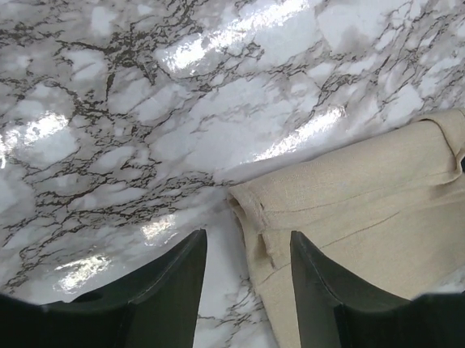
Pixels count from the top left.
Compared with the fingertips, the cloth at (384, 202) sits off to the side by 111 mm to the right.
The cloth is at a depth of 270 mm.
